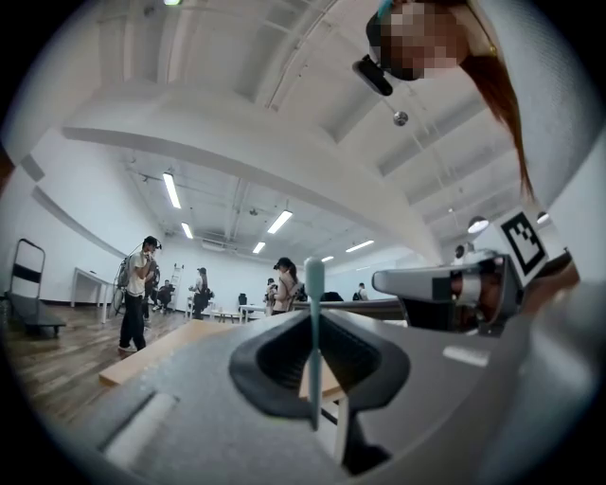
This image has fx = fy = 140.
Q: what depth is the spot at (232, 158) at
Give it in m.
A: Looks like 1.04 m.
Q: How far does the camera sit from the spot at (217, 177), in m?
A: It's about 2.61 m away.
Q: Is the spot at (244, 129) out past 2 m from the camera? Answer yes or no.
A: no
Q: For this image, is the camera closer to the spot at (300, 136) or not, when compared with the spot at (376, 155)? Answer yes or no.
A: yes
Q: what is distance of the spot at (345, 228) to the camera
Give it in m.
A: Maybe 4.80 m.
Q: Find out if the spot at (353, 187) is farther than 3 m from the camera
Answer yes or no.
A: no
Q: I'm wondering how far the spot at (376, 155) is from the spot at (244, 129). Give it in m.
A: Approximately 2.35 m.
